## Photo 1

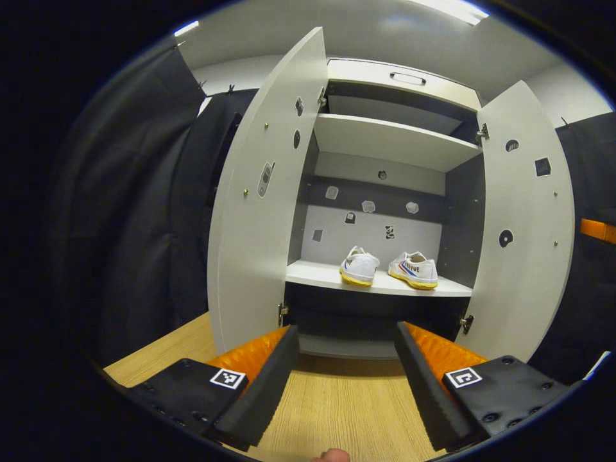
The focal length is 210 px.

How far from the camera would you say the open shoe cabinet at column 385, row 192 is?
It's about 66.9 centimetres away.
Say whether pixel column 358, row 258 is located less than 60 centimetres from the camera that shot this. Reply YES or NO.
YES.
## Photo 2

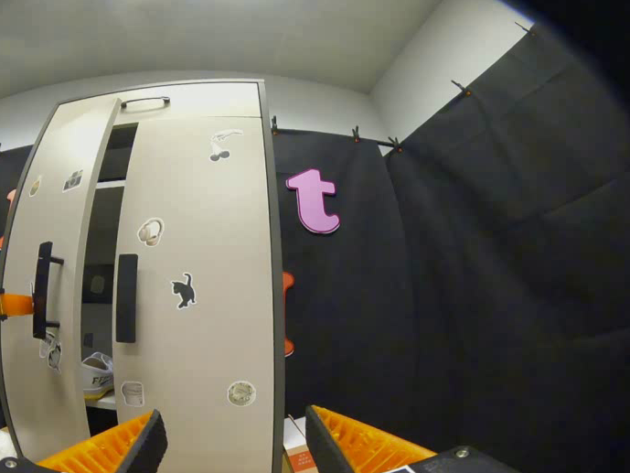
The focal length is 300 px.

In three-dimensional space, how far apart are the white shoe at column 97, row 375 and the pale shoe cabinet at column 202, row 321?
roughly 24.9 centimetres
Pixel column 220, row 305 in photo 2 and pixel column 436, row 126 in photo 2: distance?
Best guess: 106.2 centimetres.
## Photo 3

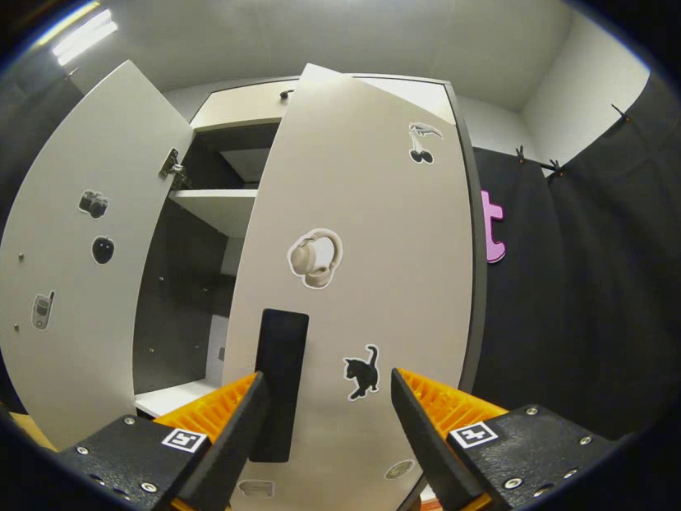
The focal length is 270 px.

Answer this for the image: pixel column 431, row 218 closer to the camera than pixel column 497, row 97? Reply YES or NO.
YES.
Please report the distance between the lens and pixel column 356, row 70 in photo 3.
The depth is 145.2 centimetres.
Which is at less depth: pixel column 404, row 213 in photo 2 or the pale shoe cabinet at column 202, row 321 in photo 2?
Going with the pale shoe cabinet at column 202, row 321 in photo 2.
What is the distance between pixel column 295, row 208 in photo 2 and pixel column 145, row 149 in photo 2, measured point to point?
Roughly 65.0 centimetres.
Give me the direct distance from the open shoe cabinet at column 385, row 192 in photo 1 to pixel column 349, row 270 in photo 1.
Around 40.9 centimetres, point to point.
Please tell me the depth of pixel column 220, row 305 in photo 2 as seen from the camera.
It's 42.1 centimetres away.
